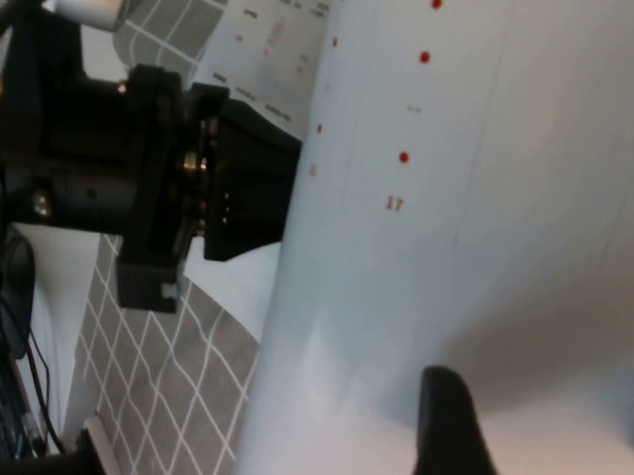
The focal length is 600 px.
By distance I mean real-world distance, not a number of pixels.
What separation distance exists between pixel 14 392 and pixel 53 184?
2.434 feet

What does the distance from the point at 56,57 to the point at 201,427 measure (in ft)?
0.894

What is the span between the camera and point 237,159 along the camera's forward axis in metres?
0.233

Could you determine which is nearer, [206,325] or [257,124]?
[257,124]

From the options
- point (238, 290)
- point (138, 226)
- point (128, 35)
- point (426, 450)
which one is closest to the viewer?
point (426, 450)

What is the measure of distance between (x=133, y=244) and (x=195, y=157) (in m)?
0.050

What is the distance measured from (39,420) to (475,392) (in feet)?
2.480

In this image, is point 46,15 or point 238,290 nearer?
point 46,15

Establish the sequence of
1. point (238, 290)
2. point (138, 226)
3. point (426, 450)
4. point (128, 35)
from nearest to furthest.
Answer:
1. point (426, 450)
2. point (138, 226)
3. point (238, 290)
4. point (128, 35)

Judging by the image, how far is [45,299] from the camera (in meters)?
0.766

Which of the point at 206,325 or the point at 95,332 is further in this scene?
the point at 95,332

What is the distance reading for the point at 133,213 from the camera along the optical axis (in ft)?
0.667

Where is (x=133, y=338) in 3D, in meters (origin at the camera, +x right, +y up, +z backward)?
(-0.155, -0.075, -0.515)

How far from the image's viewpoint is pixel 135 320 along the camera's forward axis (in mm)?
512

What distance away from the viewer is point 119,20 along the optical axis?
0.627 ft

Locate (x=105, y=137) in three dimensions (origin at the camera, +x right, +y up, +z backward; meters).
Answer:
(-0.074, 0.040, -0.214)

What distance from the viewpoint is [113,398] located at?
1.808 feet

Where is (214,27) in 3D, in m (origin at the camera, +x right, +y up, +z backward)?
(-0.066, 0.147, -0.398)

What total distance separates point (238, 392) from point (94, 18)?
0.243 meters

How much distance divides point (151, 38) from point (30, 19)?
1.008ft

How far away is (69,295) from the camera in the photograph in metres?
0.680

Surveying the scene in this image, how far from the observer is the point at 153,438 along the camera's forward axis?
1.560ft

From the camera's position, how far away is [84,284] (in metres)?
0.636
